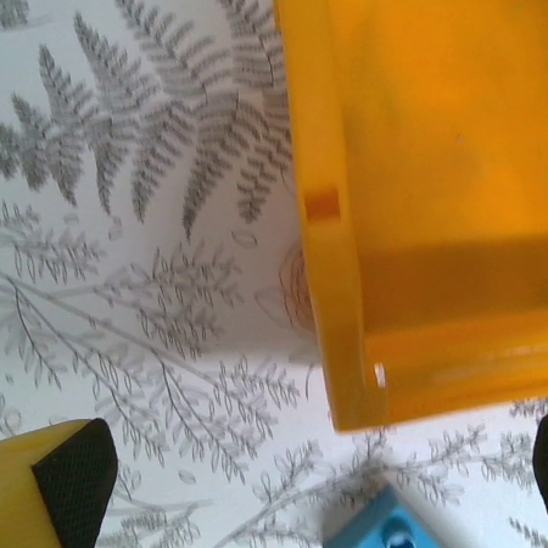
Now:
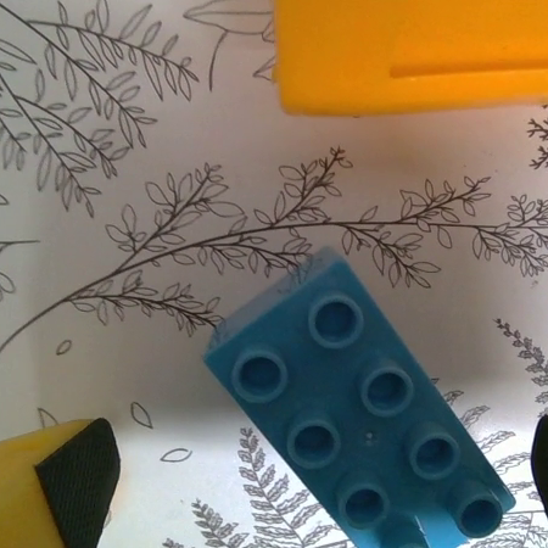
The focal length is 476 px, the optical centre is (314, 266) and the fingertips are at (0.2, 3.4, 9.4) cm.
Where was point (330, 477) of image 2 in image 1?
out of view
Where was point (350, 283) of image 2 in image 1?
[405, 508]
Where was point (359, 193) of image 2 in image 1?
[403, 447]
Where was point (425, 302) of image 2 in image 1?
[458, 515]
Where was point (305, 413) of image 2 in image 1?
out of view
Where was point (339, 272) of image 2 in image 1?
[397, 500]
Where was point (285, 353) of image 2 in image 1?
out of view
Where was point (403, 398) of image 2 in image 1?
out of view
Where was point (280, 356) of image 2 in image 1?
out of view
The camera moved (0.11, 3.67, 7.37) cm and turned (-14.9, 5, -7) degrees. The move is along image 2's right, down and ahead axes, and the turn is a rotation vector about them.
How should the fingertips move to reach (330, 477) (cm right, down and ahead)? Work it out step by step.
Same point in image 1: out of view, so can't triangulate
Depth by eye: about 9.0 cm
Right of the camera = (x - centre x) * depth / focal length = (330 - 314) * 9.0 / 476 = 0.3 cm
Down from the camera = (y - centre y) * depth / focal length = (477 - 266) * 9.0 / 476 = 4.0 cm
From the fingertips = (right, down, depth) - fingertips = (0.3, 4.0, 9.0) - (0.2, 3.4, 9.4) = (0.1, 0.6, -0.4) cm
Is that point where the fingertips would close? yes
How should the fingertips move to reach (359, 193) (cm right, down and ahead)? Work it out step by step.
Same point in image 1: (403, 447)
Lens distortion: small
With the camera's turn undone = (403, 447) rotated by (14.9, -5, 7) degrees = (343, 321)
Parallax in y = 321 - 193 = 128 px
Pixels from centre = 321 - 266 = 55 px
Depth = (focal length * move down - pixels from centre * move ahead) / parallax = (476 * 3.67 - 55 * 7.37) / 128 = (1746.92 - 405.35) / 128 = 1341.57 / 128 = 10.5 cm
Right of the camera = (x - centre x) * depth / focal length = (359 - 314) * 10.5 / 476 = 1.0 cm
Down from the camera = (y - centre y) * depth / focal length = (193 - 266) * 10.5 / 476 = -1.6 cm
From the fingertips = (right, down, depth) - fingertips = (1.0, -1.6, 10.5) - (0.2, 3.4, 9.4) = (0.8, -5.0, 1.1) cm
Is that point where the fingertips would close? no
